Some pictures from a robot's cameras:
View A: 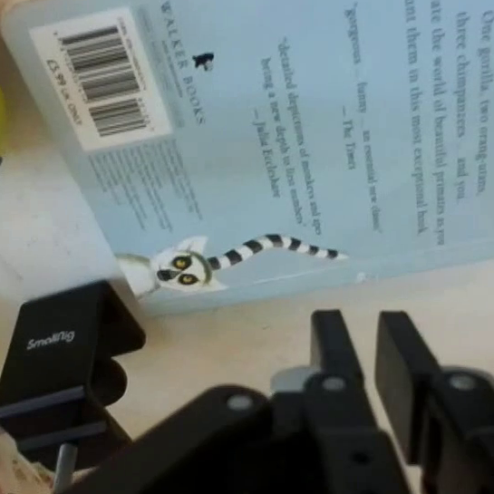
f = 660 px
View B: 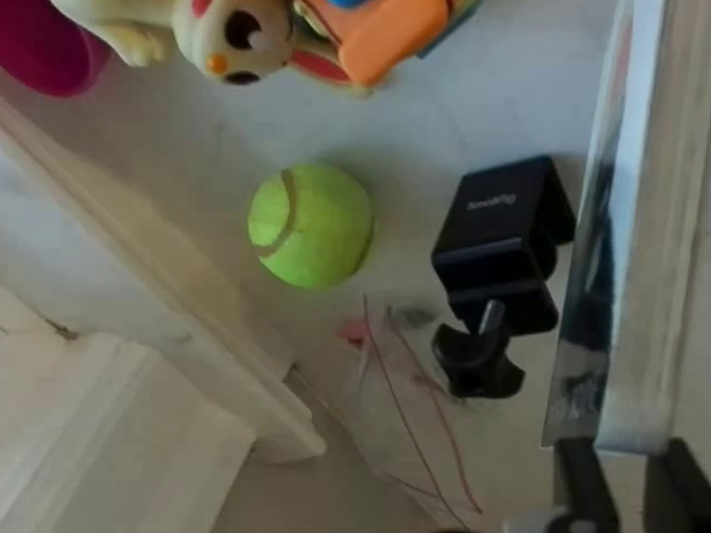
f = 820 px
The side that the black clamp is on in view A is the left.
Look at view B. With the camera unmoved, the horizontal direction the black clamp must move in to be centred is left.
